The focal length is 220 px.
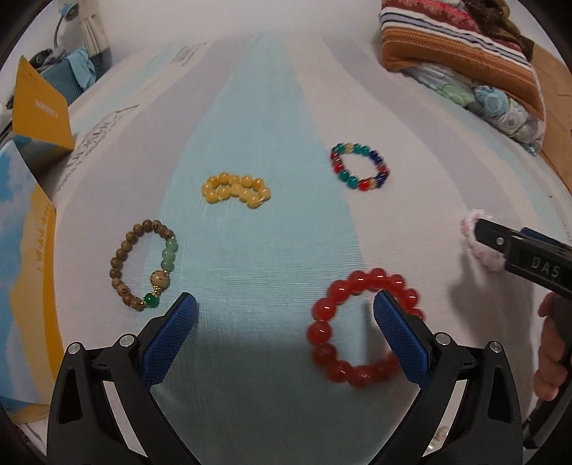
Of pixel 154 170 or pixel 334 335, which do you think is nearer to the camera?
pixel 334 335

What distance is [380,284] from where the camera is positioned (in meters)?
0.127

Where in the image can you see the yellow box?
(39, 111)

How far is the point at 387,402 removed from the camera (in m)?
0.090

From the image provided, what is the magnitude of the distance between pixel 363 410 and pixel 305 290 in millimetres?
83

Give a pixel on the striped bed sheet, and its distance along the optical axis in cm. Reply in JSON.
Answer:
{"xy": [257, 117], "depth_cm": 24.5}

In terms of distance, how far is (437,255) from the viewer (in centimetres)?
14.3

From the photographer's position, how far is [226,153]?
199 mm

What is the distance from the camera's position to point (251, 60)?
0.454 m

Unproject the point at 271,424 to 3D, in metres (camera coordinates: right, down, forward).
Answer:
(-0.007, 0.101, 0.085)

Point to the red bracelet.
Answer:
[357, 327]

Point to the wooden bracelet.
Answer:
(143,264)

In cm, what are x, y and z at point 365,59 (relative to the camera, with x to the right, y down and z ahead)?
(28.7, -62.1, 55.5)

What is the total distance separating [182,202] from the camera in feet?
0.531

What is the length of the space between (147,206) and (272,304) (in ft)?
0.431

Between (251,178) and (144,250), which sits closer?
(144,250)

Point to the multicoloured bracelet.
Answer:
[359,166]

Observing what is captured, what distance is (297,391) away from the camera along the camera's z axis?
9.6 cm

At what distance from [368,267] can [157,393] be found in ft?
0.514

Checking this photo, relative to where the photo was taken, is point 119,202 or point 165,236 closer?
point 165,236

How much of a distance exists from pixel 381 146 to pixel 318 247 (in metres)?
0.161

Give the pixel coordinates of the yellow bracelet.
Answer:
[236, 189]

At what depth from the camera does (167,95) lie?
0.325 m
